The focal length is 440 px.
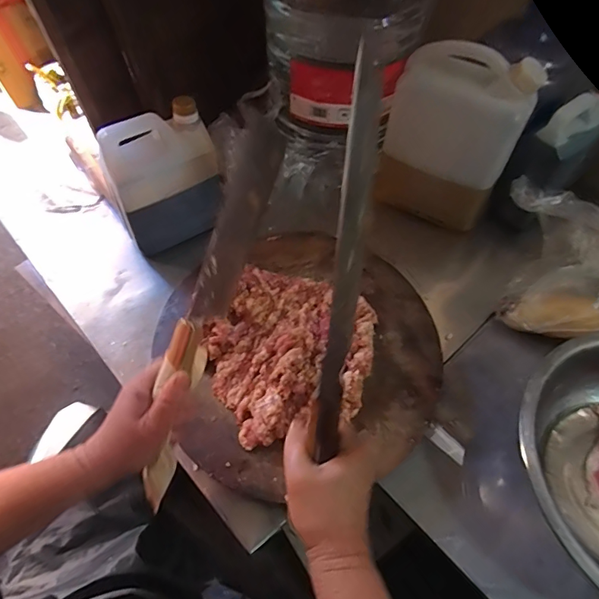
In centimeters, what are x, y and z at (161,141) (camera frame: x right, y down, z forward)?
(-20.2, -23.2, 64.7)

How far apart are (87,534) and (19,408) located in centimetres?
84.1

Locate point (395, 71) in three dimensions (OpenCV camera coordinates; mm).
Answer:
(148, -353, 681)

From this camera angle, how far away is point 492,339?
685 mm

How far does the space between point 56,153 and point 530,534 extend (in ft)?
5.43

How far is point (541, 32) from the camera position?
701 mm

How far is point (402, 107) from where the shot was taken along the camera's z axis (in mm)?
706

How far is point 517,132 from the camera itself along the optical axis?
63.5 centimetres

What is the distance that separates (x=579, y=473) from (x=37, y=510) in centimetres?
62.0

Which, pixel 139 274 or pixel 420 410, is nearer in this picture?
pixel 420 410

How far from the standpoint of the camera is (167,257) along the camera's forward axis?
762 millimetres

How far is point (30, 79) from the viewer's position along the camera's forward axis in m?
1.34

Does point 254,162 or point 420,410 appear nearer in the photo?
point 254,162

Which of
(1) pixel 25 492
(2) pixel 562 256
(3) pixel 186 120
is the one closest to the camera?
(1) pixel 25 492

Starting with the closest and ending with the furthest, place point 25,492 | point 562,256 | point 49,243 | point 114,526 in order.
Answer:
point 25,492 < point 114,526 < point 562,256 < point 49,243

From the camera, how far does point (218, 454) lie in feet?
1.70

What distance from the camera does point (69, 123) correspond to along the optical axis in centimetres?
122.3

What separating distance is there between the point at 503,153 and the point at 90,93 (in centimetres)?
66.3

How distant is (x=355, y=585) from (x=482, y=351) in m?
0.48

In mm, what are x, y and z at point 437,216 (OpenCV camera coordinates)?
(244, -148, 780)

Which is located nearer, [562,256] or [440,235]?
[562,256]

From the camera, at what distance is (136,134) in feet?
2.04

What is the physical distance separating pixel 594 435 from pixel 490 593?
0.871 feet
